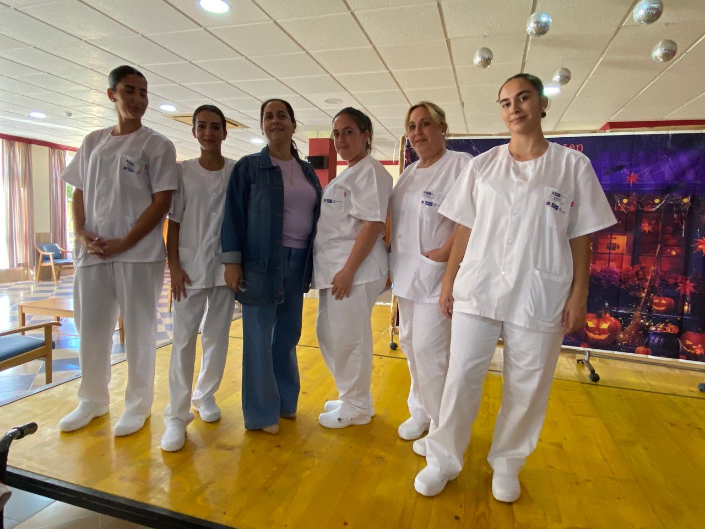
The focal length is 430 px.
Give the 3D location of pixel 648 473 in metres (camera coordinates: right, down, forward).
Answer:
(1.25, 0.88, 1.81)

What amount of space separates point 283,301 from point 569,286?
3.82 feet

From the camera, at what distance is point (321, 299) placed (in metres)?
2.08

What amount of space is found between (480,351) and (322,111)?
6.01 meters

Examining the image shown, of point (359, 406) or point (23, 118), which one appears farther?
point (23, 118)

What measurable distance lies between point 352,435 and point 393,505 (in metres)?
0.51

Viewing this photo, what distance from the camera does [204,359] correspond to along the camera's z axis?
2146 mm

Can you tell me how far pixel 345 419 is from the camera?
6.87ft

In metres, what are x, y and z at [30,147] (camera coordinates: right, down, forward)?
(-7.30, -2.64, 9.69)

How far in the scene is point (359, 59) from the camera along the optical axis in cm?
455

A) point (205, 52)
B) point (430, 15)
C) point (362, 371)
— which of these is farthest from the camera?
point (205, 52)

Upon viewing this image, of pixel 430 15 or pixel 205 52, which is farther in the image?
pixel 205 52

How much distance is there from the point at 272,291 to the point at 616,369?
2.65 meters

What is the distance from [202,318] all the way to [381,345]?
175 cm

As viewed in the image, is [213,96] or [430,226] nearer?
[430,226]

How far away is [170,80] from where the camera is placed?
540 centimetres

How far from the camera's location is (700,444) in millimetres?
2051

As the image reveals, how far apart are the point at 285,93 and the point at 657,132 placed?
448 centimetres

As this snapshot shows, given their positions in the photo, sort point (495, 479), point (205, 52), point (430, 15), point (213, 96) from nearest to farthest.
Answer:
point (495, 479)
point (430, 15)
point (205, 52)
point (213, 96)

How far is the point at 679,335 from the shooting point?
9.61 feet

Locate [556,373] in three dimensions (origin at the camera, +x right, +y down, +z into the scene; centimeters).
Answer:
(141, 76, 296)

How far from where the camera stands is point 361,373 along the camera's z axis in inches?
80.3

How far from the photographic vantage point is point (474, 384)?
156 cm
